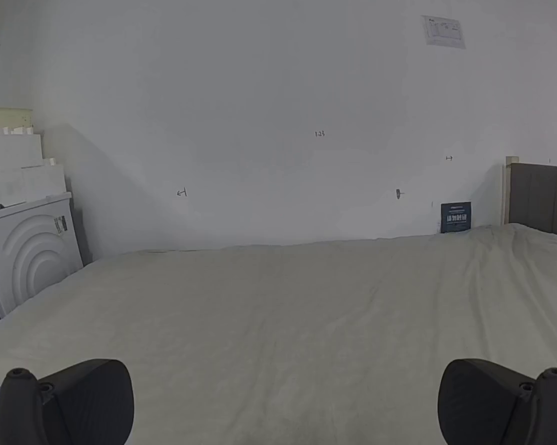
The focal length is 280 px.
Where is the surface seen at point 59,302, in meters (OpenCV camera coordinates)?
(-0.713, 0.253, 0.721)

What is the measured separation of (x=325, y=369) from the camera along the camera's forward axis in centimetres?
43.0

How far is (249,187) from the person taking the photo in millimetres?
1238

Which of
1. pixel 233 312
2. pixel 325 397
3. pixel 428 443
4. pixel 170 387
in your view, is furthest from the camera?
pixel 233 312

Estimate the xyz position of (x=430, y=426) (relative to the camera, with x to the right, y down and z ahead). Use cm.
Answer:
(20.4, 27.3, 27.9)

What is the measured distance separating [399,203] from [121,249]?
54.84 inches

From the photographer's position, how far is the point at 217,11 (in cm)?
107.3

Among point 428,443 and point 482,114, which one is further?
point 482,114

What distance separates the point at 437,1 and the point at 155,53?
1.404 metres

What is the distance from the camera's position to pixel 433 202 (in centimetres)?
120.0

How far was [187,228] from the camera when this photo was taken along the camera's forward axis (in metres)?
1.293

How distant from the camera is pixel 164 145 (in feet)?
4.007

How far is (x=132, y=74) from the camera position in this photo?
3.786 feet

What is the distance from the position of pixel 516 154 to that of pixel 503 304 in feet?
3.588

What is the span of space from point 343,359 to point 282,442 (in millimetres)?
192

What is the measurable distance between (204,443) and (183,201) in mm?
1103

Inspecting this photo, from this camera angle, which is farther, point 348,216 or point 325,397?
point 348,216

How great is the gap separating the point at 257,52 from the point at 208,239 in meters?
0.885

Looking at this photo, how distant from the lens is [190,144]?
47.83 inches

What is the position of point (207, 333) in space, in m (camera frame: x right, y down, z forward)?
(-0.152, 0.238, 0.565)

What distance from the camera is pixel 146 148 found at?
4.032 feet

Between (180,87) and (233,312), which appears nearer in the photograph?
(233,312)

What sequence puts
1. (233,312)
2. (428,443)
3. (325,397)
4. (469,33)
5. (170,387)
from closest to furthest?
(428,443)
(325,397)
(170,387)
(233,312)
(469,33)
